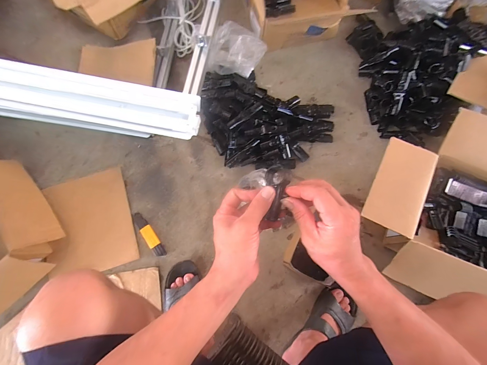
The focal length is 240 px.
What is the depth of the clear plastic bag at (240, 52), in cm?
81.1
